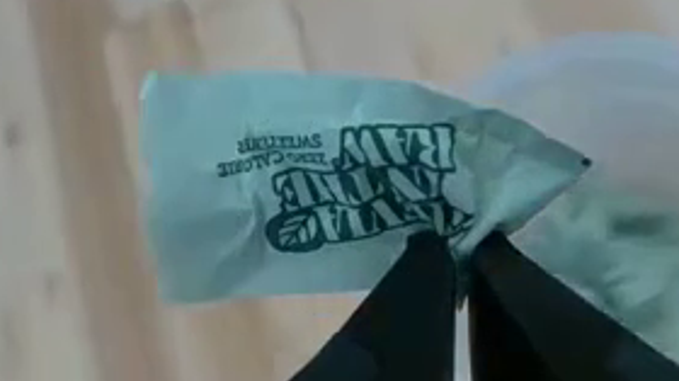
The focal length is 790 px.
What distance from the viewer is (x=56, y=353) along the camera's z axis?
34.1 cm

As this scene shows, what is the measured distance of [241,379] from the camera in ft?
1.013

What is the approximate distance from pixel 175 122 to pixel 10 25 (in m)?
0.323

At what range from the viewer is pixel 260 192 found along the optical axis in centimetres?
10.7

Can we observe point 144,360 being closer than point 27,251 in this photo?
Yes

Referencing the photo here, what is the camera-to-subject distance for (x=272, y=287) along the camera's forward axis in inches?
4.29

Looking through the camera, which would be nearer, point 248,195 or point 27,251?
point 248,195

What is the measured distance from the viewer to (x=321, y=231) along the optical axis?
107 millimetres

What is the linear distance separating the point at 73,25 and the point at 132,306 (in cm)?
13.9

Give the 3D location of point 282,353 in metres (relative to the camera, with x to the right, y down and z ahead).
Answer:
(-0.021, 0.061, 0.304)

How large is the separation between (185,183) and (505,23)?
220 mm

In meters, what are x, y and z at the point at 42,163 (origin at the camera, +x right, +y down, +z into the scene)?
(-0.133, -0.013, 0.364)

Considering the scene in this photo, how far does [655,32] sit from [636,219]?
71 mm

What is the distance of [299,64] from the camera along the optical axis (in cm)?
32.7

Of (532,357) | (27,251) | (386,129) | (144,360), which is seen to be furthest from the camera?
(27,251)

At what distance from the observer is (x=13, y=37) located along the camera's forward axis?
15.26 inches

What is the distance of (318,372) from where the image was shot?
0.070m
